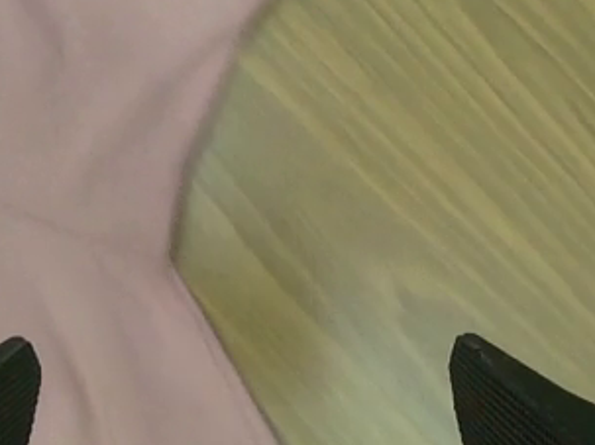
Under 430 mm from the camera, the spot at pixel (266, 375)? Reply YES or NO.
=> YES
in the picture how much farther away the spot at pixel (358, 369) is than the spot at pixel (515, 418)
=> Around 175 mm deeper.
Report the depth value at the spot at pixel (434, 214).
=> 292 mm, roughly.
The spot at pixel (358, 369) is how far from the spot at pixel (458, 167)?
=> It's about 85 mm.
